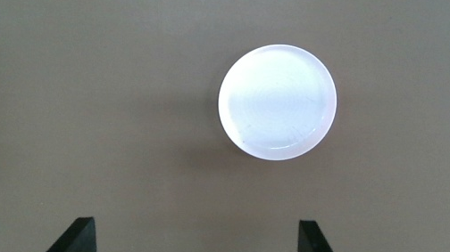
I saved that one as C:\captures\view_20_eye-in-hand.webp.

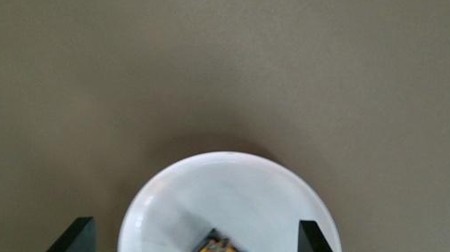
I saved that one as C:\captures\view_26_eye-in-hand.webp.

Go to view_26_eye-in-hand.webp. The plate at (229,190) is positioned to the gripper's right.
